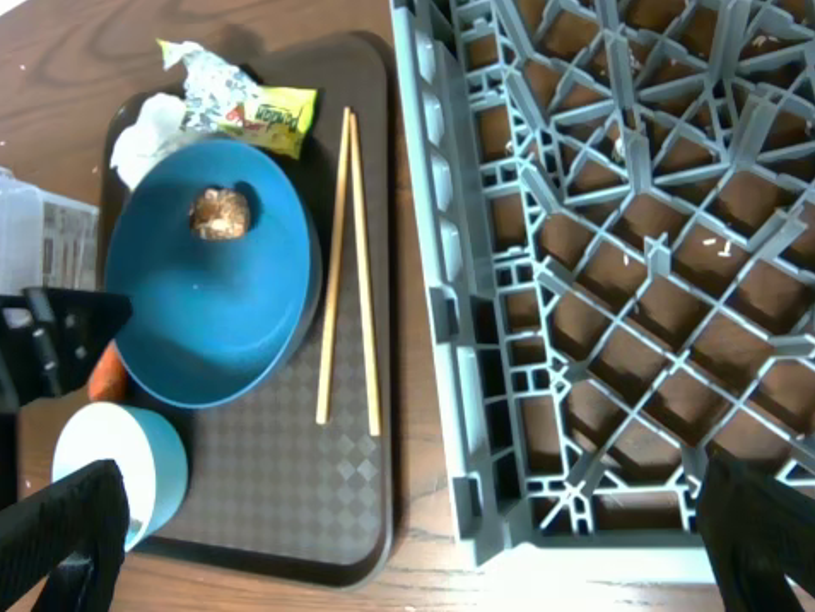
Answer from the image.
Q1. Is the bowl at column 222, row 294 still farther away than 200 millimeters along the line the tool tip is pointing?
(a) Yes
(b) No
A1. a

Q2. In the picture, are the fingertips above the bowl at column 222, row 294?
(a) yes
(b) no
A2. b

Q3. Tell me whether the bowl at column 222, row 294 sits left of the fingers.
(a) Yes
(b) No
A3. a

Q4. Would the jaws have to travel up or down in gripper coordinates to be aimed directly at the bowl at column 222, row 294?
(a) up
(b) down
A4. b

